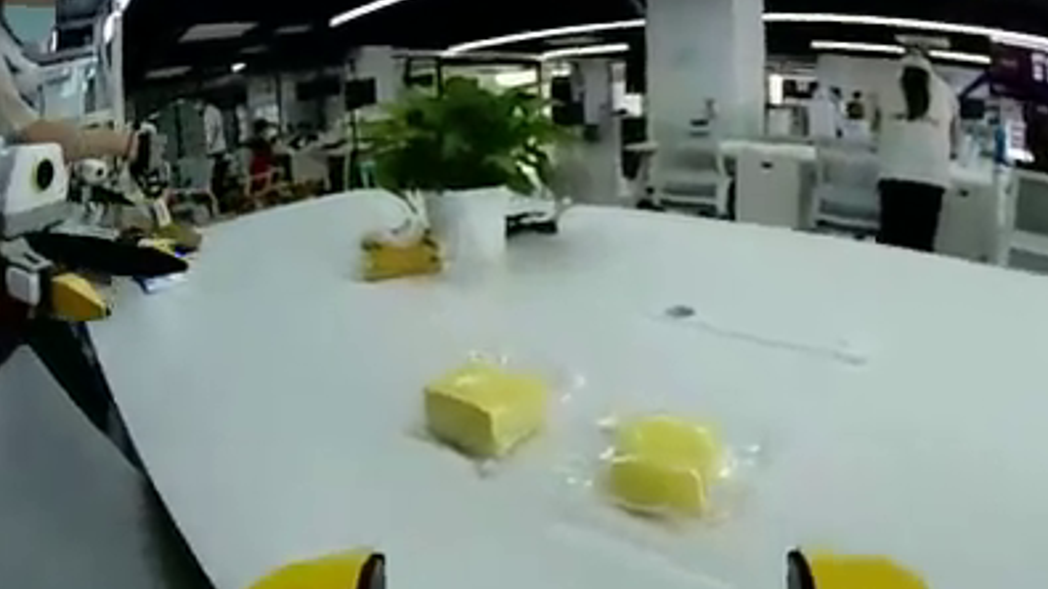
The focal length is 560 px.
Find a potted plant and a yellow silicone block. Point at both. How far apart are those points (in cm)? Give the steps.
Potted plant: at (457, 147), depth ≈ 85.9 cm
Yellow silicone block: at (486, 412), depth ≈ 42.3 cm
Offset across the image ≈ 36.5 cm
Depth offset = 85.9 - 42.3 = 43.6 cm
Distance = √(offset across the image² + depth offset²) = √(36.5² + 43.6²) = 56.9 cm
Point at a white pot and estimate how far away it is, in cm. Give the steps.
Location: (468, 221)
Edges: (432, 230), (506, 224)
Apparent span = √((506 - 432)² + (230 - 224)²) = 74 px
Physical span ≈ 13.1 cm
Distance from the camera = focal length · physical span / apparent span = 560 · 13.1 / 74 = 99.1 cm
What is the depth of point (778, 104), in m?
5.450
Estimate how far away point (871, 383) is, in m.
0.515
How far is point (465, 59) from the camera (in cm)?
568.1
